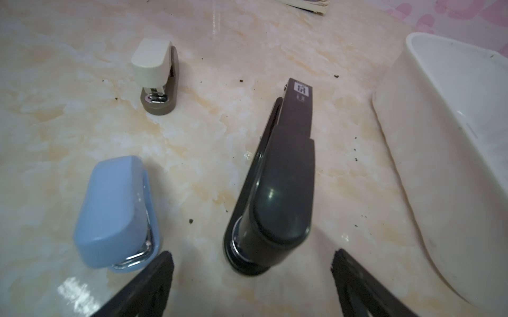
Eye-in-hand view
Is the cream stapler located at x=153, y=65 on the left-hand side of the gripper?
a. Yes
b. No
a
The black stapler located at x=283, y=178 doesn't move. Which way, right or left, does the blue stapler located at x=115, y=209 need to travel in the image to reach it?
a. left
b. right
b
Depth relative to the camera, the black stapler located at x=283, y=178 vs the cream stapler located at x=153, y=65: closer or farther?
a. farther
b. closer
b
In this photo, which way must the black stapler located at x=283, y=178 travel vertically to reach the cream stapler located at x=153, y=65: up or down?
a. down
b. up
b
